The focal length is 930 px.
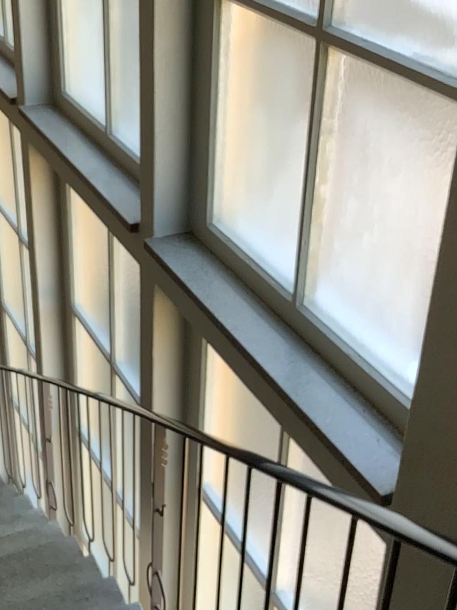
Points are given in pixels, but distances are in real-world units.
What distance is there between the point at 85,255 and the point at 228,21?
1899mm

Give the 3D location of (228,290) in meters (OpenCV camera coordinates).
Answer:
(0.00, -0.05, 3.10)

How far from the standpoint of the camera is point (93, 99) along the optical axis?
4.08 m

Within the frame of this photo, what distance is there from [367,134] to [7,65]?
3.06m

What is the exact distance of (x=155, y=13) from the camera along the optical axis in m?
3.05

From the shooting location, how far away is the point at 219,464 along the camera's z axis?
2573 millimetres

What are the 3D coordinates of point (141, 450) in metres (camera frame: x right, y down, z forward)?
(-0.36, 0.61, 3.91)

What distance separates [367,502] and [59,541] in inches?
106

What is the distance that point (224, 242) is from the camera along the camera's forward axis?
325 centimetres

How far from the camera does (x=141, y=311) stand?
12.9 feet

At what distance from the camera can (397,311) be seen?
239 centimetres

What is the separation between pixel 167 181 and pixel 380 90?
1.14 metres

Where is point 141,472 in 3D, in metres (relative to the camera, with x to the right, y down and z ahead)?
(-0.36, 0.70, 3.90)

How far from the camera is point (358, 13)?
7.63 feet

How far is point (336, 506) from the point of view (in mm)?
2117

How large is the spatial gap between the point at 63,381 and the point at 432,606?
10.4ft

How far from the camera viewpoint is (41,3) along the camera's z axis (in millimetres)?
4365
